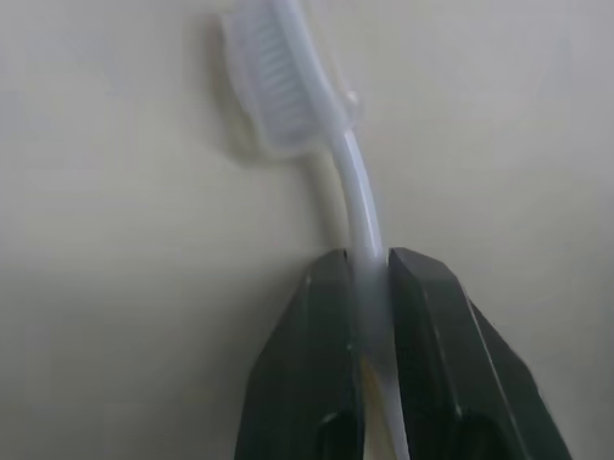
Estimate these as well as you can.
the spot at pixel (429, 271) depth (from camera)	8.1 centimeters
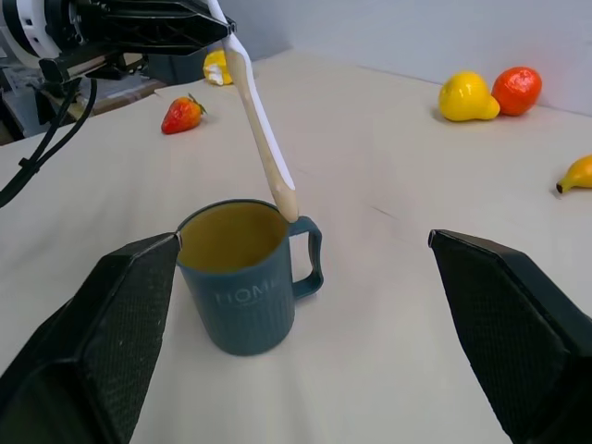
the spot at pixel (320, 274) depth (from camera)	29.0 centimeters
